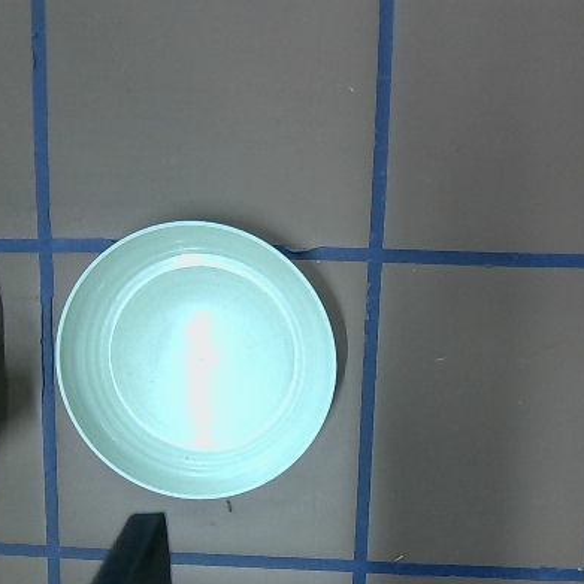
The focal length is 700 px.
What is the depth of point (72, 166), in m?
0.496
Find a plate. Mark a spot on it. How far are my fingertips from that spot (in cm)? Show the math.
Where the fingertips would meet: at (377, 525), depth ≈ 15.9 cm
Plate: at (197, 342), depth ≈ 50.8 cm
Ahead = object depth - fingertip depth = 50.8 - 15.9 = 34.9 cm
Right of the fingertips ≈ -10.6 cm
Down from the fingertips ≈ -4.8 cm
Straight-line distance = √(ahead² + right² + down²) = √(34.9² + (-10.6)² + (-4.8)²) = 36.8 cm
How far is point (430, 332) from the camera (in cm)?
50.7
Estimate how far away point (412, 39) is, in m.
0.475
